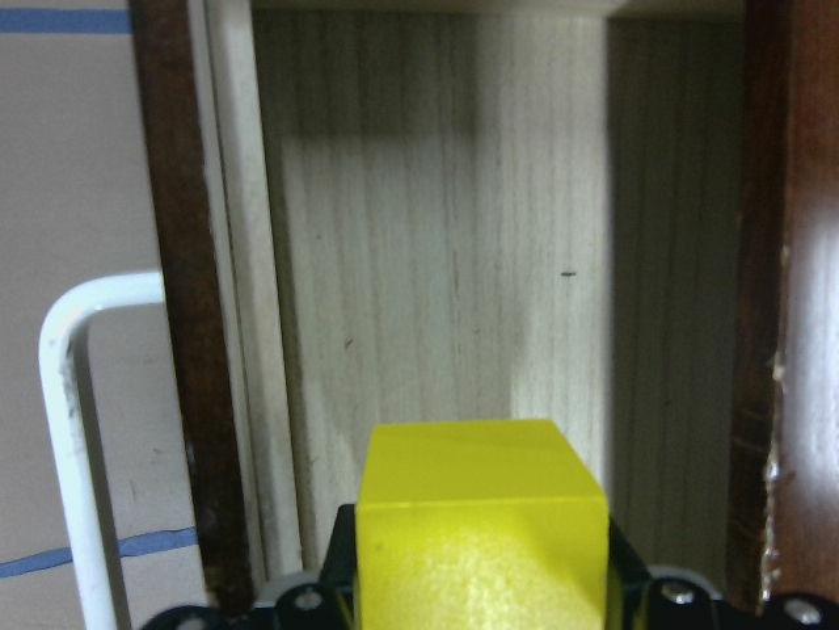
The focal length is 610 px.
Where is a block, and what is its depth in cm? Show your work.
Position in the image: (481, 517)
Edge pixels: (357, 525), (607, 525)
Size in the image = 607 - 357 = 250 px
True size ≈ 5.1 cm
Depth = focal length × true size / size in the image = 610 × 5.1 / 250 = 12.4 cm
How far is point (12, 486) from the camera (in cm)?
27.9
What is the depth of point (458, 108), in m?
0.181
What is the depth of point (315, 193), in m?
0.174
